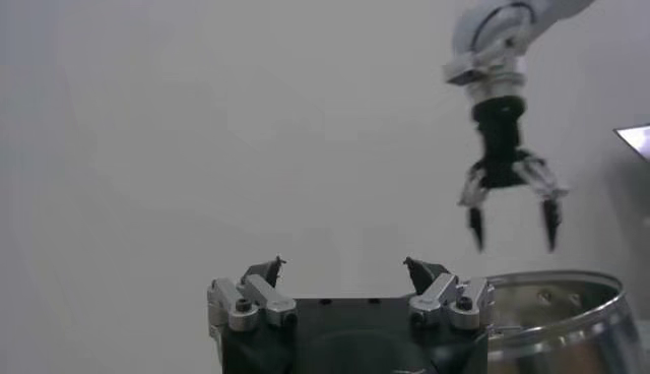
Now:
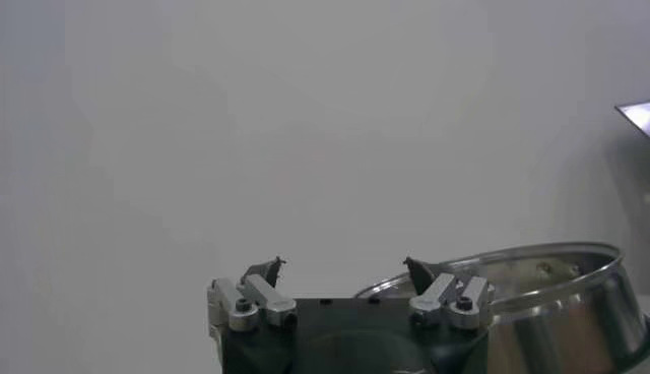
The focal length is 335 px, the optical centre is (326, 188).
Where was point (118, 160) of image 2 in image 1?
[117, 173]
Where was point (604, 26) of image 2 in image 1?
[602, 51]
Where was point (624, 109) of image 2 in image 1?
[622, 132]
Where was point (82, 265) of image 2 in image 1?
[77, 279]
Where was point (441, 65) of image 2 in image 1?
[442, 86]
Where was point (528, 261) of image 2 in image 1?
[529, 288]
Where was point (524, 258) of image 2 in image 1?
[524, 284]
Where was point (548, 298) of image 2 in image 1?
[551, 334]
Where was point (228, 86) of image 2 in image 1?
[230, 102]
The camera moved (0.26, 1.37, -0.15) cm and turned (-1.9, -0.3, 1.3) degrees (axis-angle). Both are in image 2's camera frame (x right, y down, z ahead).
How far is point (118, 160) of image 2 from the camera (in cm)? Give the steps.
In image 1: (117, 173)
Lens distortion: small
With the camera's turn undone = (117, 173) rotated by (1.9, 0.3, -1.3) degrees = (119, 167)
Shift in y = 167 - 160 = 7 px, too small to triangulate
Estimated depth: about 63.2 cm
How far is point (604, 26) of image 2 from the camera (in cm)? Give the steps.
In image 1: (602, 51)
Lens distortion: small
With the camera's turn undone = (602, 51) rotated by (1.9, 0.3, -1.3) degrees = (606, 31)
Shift in y = 31 - 26 = 5 px, too small to triangulate
Estimated depth: about 95.0 cm
